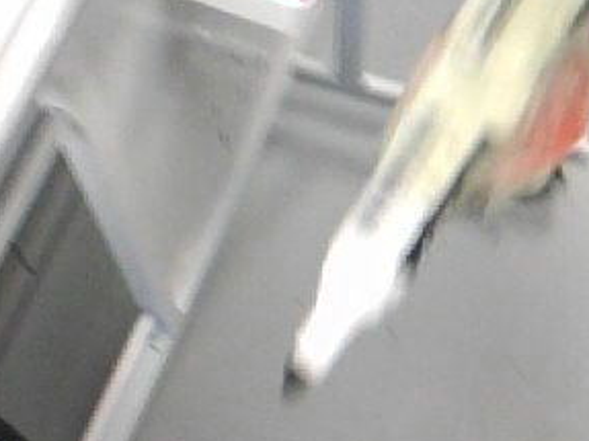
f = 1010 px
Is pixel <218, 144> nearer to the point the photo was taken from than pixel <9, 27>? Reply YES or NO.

NO.

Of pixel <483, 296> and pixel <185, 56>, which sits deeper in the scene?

Pixel <483, 296>.

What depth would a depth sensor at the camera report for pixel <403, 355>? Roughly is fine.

118 centimeters.

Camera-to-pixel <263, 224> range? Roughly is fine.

126 centimeters.

